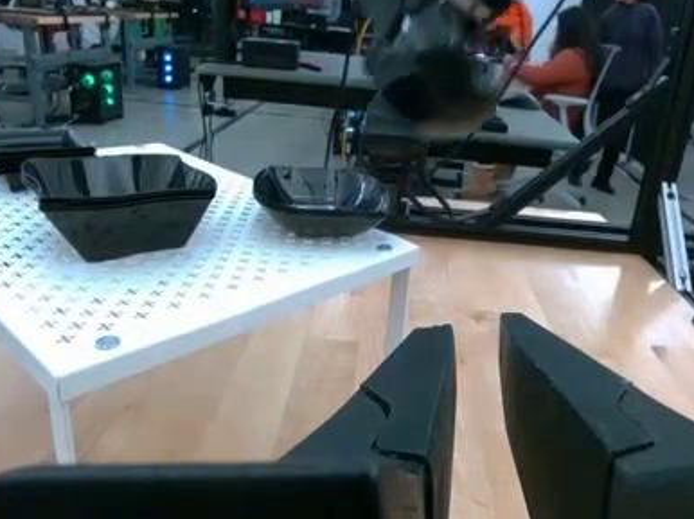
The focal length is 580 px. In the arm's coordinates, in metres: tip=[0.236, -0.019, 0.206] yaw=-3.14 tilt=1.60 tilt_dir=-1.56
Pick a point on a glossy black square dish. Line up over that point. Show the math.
Glossy black square dish: pixel (324, 202)
Going straight down, the gripper lands: below the picture
Error right in the picture ≈ -0.062 m
Error up in the picture ≈ 0.242 m
Picture right, in the arm's axes = (cos(yaw), sin(yaw)) = (cos(-3.14), sin(-3.14)) = (-1.000, -0.002)
Picture up, in the arm's axes = (-sin(yaw), cos(yaw)) = (0.002, -1.000)
Move = error right * picture right + error up * picture up = -0.062 * (-1.000, -0.002) + 0.242 * (0.002, -1.000) = (0.062, -0.242) m
New position = tip + move = (0.236, -0.019) + (0.062, -0.242) = (0.298, -0.261) m
Length of the move = sqrt(0.062^2 + (-0.242)^2) = 0.250 m
Already lined up (within 0.02 m)? 0.250 >= 0.02, so no
